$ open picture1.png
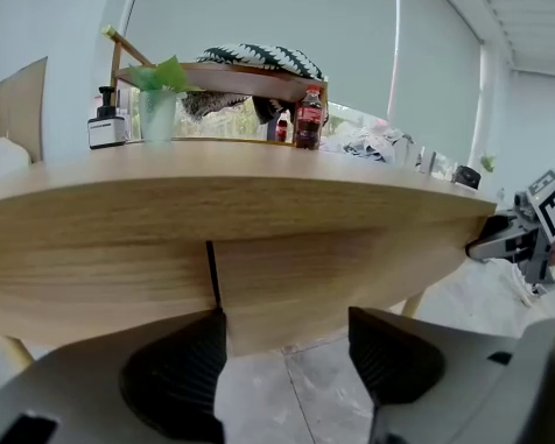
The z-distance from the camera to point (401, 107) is 1062 mm.
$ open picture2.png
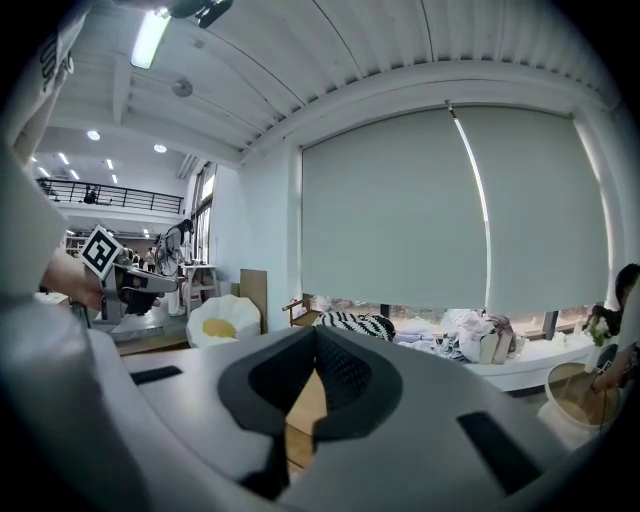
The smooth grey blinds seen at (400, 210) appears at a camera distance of 1126 mm.
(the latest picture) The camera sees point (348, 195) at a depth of 1383 mm.
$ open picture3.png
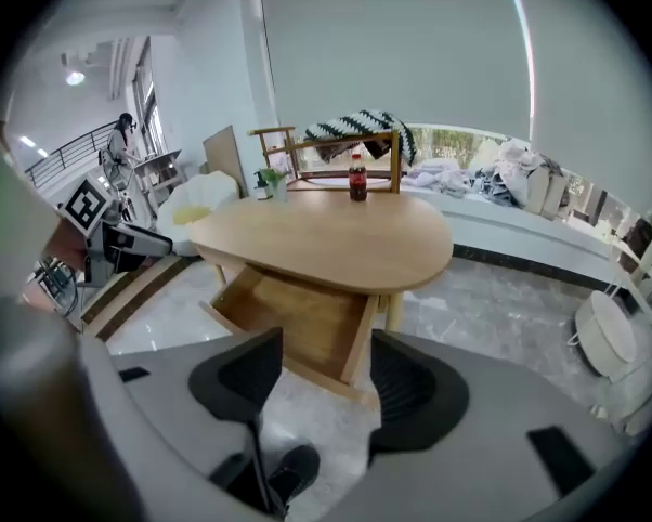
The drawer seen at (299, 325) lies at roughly 340 mm from the camera.
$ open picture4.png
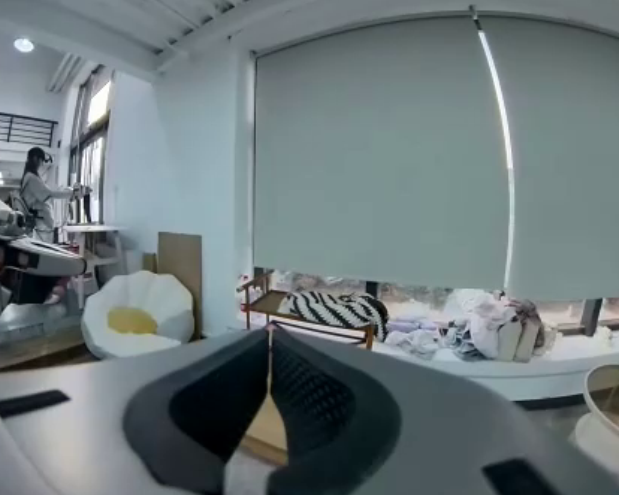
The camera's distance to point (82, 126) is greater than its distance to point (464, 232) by 1876 mm.
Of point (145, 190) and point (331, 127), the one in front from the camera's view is point (331, 127).
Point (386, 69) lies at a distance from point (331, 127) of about 543 mm.
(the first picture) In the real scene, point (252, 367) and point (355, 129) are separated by 1573 mm, point to point.
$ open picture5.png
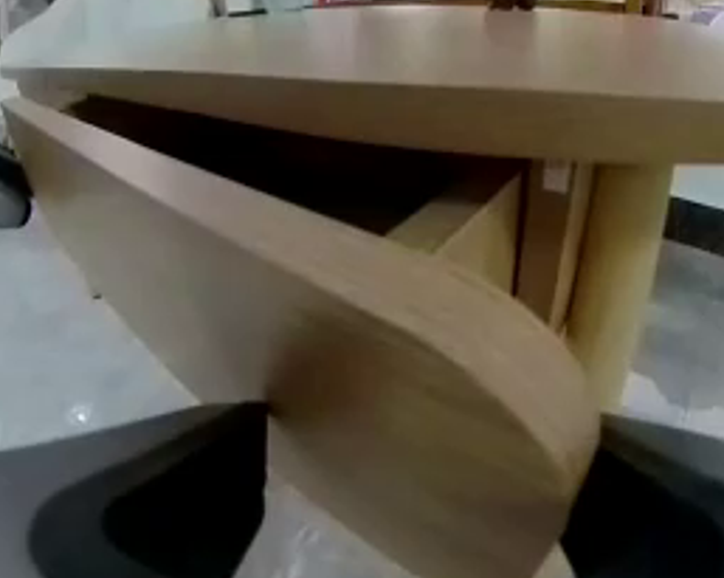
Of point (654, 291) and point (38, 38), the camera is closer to point (654, 291).
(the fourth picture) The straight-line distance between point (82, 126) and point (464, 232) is 6708 mm.
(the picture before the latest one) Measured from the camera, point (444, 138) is 1173 mm away.
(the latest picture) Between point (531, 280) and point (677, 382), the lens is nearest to point (531, 280).
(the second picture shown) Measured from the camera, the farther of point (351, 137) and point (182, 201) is point (182, 201).
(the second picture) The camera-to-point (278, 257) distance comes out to 1610 mm.
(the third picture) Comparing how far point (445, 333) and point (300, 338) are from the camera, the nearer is point (300, 338).
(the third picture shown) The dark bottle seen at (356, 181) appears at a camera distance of 501 mm.
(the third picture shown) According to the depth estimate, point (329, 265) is 308 mm from the camera.
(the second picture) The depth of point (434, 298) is 973 mm.
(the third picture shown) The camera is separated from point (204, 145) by 1314 mm.
